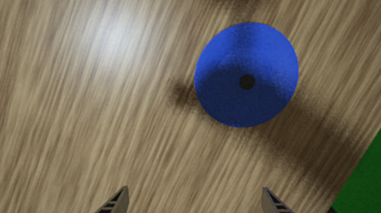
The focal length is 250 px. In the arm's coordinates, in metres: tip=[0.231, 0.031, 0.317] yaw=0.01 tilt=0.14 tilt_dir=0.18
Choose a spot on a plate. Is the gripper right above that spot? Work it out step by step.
Plate: pixel (240, 59)
Spot straight below the gripper: (172, 91)
Offset right in the image ≈ 0.099 m
Offset up in the image ≈ 0.045 m
Image right, in the arm's axes = (cos(yaw), sin(yaw)) = (cos(0.01), sin(0.01)) = (1.000, 0.010)
Image up, in the arm's axes = (-sin(yaw), cos(yaw)) = (-0.010, 1.000)
Move = offset right · image right + offset up · image up = 0.099 · (1.000, 0.010) + 0.045 · (-0.010, 1.000) = (0.099, 0.046) m
New position = tip + move = (0.231, 0.031) + (0.099, 0.046) = (0.330, 0.077) m
Distance to move = √(0.099² + 0.046²) = 0.109 m
Lined up (within 0.02 m)? 0.109 ≥ 0.02, so no
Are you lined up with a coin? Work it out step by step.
Coin: pixel (246, 82)
Spot straight below the gripper: (172, 91)
Offset right in the image ≈ 0.109 m
Offset up in the image ≈ 0.012 m
Image right, in the arm's axes = (cos(yaw), sin(yaw)) = (cos(0.01), sin(0.01)) = (1.000, 0.010)
Image up, in the arm's axes = (-sin(yaw), cos(yaw)) = (-0.010, 1.000)
Move = offset right · image right + offset up · image up = 0.109 · (1.000, 0.010) + 0.012 · (-0.010, 1.000) = (0.109, 0.013) m
New position = tip + move = (0.231, 0.031) + (0.109, 0.013) = (0.340, 0.044) m
Distance to move = √(0.109² + 0.013²) = 0.110 m
Lined up (within 0.02 m)? 0.110 ≥ 0.02, so no
